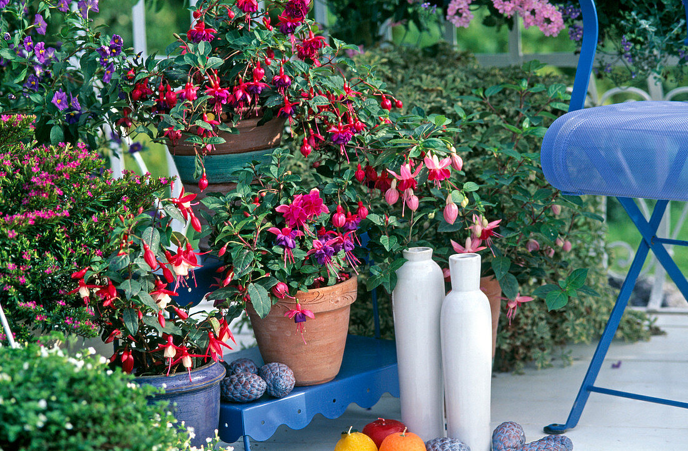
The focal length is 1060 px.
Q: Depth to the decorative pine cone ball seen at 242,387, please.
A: 1.85 meters
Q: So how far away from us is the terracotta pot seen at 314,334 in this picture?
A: 1.91 meters
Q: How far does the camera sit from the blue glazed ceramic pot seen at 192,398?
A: 1.75 meters
